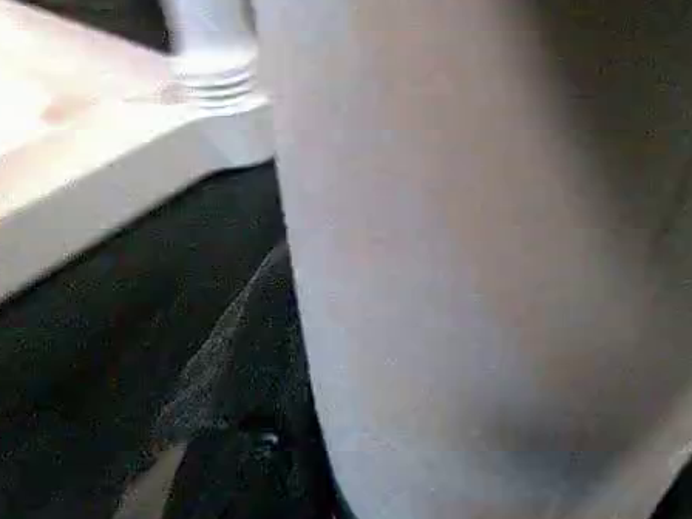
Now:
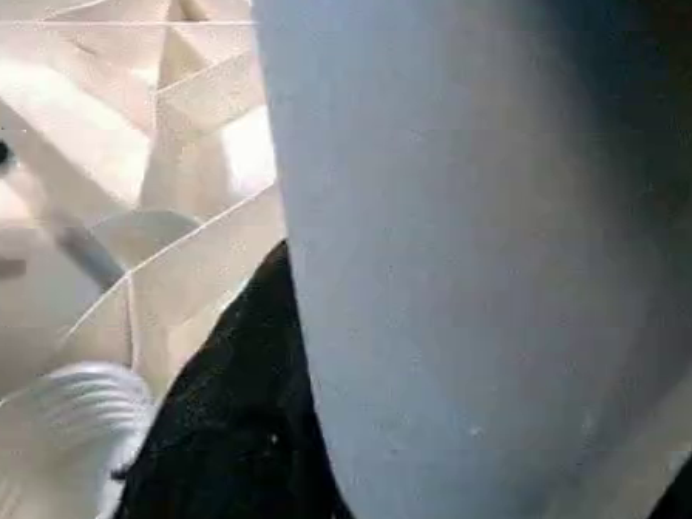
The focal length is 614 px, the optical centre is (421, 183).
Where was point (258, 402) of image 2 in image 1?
on the gripper
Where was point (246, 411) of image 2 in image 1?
on the gripper
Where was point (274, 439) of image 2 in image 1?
on the gripper
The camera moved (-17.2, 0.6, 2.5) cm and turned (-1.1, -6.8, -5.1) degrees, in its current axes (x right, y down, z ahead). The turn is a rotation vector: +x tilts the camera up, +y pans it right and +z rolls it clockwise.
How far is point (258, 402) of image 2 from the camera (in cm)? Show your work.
Match in image 1: it moves with the camera, so can't triangulate
Depth ~ 7.0 cm
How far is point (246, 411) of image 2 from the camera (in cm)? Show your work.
Match in image 1: it moves with the camera, so can't triangulate
Depth ~ 6.9 cm
